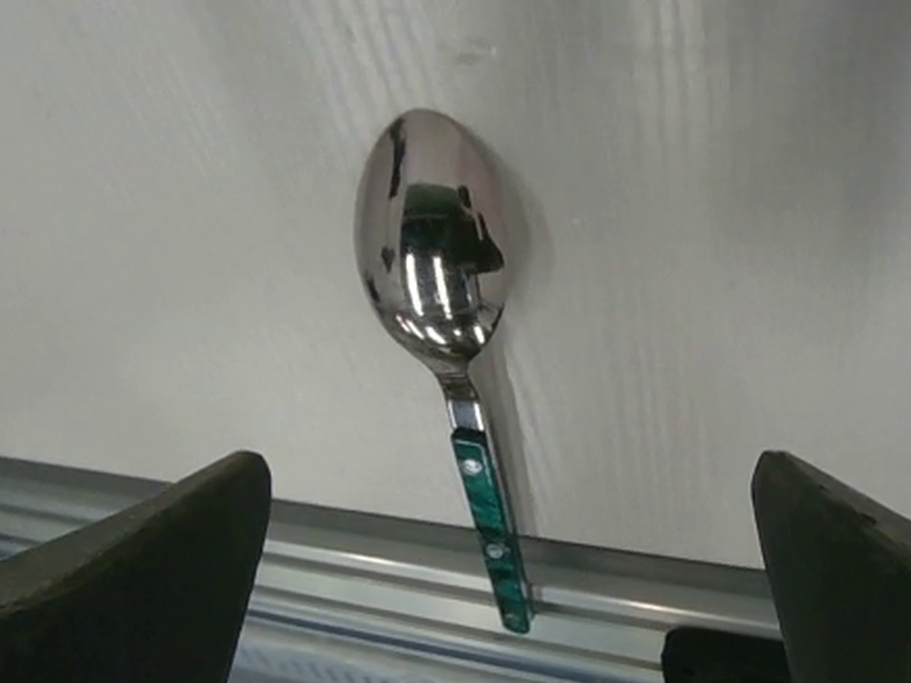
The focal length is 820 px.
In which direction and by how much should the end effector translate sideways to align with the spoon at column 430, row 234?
Left 20 mm
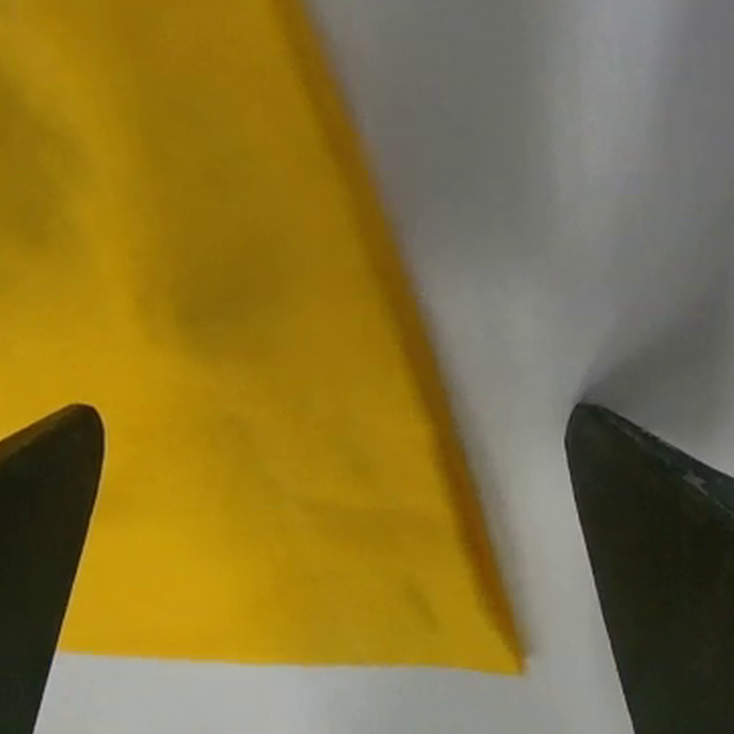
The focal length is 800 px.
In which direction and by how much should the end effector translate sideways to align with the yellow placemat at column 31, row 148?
Left 57 mm
